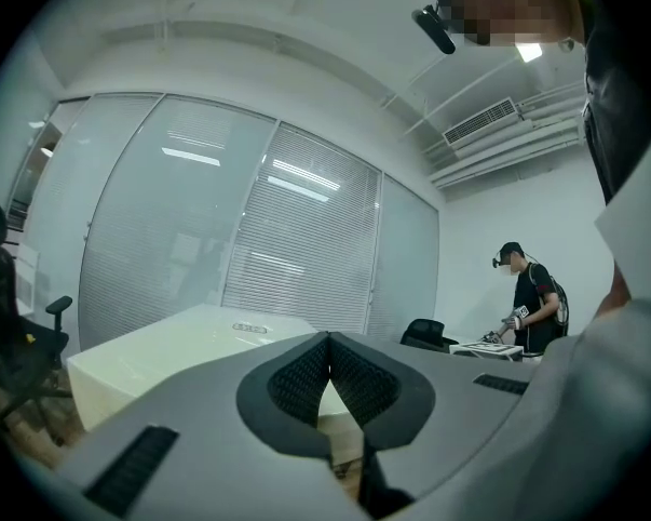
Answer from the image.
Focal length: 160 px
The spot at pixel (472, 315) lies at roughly 51.3 inches from the camera.
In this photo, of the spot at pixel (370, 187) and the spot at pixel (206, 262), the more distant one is the spot at pixel (370, 187).
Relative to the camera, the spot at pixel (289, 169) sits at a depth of 41.2 inches.
